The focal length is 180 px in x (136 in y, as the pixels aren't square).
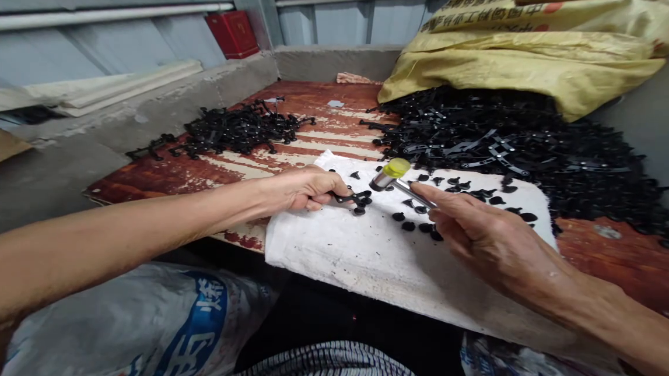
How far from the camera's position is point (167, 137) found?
456mm

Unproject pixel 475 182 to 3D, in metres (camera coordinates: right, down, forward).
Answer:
(0.220, -0.011, 0.297)

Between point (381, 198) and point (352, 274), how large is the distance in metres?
0.141

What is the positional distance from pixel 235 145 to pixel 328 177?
0.306 meters

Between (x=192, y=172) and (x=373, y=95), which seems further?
(x=373, y=95)

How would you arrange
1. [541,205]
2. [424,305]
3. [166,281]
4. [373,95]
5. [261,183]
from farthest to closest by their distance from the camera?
[373,95]
[166,281]
[541,205]
[424,305]
[261,183]

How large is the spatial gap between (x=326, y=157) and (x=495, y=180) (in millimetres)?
278

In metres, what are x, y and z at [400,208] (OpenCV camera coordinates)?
(0.093, 0.039, 0.265)

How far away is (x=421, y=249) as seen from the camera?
223mm

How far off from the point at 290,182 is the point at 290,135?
0.296 metres

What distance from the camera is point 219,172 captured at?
0.358 meters

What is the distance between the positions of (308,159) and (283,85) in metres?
0.581

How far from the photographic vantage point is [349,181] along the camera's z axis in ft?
1.002

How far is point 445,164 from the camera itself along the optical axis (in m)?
0.313

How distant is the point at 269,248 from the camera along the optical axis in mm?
235

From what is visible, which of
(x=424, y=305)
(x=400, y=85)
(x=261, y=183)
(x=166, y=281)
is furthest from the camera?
(x=400, y=85)

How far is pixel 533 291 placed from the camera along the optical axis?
12.3 cm

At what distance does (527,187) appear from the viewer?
285 mm

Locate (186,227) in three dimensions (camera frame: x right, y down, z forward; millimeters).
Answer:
(-117, 41, 136)

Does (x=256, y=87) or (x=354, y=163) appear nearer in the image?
(x=354, y=163)

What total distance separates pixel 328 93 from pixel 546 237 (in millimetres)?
708

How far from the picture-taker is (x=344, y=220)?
25.4 cm

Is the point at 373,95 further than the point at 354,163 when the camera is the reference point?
Yes
